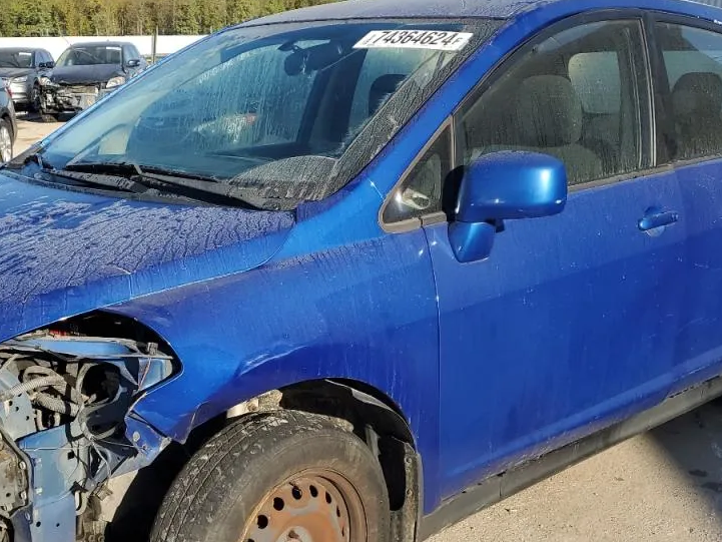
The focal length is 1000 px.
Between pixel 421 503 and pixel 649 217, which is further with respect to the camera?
pixel 649 217

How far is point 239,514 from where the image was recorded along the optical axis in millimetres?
2363

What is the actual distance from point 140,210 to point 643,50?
1904mm

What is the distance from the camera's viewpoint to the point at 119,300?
7.53ft

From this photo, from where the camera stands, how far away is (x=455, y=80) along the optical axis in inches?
117

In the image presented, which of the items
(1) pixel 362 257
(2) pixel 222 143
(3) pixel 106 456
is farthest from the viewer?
(2) pixel 222 143

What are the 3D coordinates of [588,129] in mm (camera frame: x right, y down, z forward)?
(745, -462, 3385)

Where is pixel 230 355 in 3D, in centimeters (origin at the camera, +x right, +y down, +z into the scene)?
(-30, 20, 231)

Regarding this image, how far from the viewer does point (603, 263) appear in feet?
10.7

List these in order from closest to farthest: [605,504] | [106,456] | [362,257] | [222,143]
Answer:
[106,456] → [362,257] → [222,143] → [605,504]

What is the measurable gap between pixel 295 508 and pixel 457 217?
3.00ft

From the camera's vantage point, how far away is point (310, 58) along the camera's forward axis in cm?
346

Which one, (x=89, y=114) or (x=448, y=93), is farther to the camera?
(x=89, y=114)

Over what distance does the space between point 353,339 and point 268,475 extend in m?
0.42

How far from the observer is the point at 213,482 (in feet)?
7.74

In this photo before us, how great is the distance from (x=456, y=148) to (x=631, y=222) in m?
0.78

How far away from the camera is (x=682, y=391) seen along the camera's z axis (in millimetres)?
3888

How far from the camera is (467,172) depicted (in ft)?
9.11

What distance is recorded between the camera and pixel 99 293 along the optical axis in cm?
229

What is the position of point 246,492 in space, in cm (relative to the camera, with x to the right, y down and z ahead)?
(-28, 53, 237)

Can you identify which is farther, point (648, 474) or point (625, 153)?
point (648, 474)

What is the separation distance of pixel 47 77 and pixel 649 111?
669 inches

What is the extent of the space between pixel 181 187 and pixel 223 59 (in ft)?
3.13
